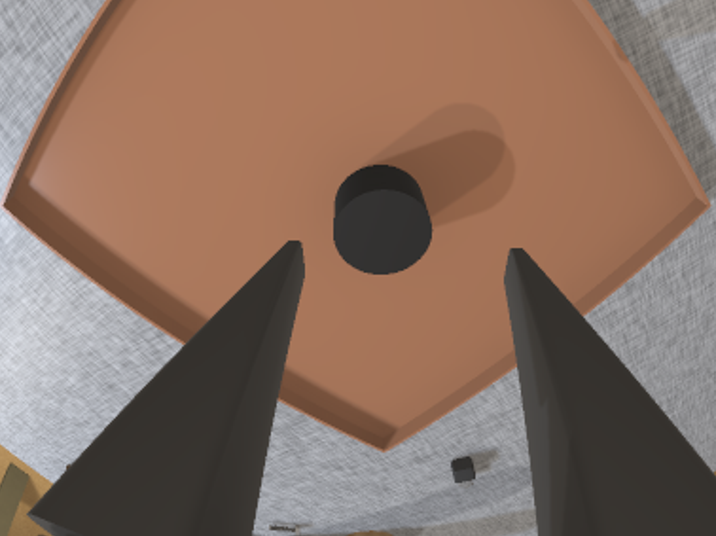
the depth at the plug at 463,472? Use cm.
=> 34.2 cm, roughly.
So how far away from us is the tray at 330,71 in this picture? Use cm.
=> 18.2 cm.
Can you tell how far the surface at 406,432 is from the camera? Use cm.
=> It's about 31.0 cm away.
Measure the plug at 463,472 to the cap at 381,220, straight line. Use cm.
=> They're about 24.1 cm apart.
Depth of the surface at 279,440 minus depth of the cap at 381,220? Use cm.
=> 13.5 cm more distance.
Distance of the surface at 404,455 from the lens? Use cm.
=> Roughly 34.5 cm from the viewpoint.
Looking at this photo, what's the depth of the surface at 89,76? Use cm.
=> The camera is 17.8 cm from the surface at 89,76.
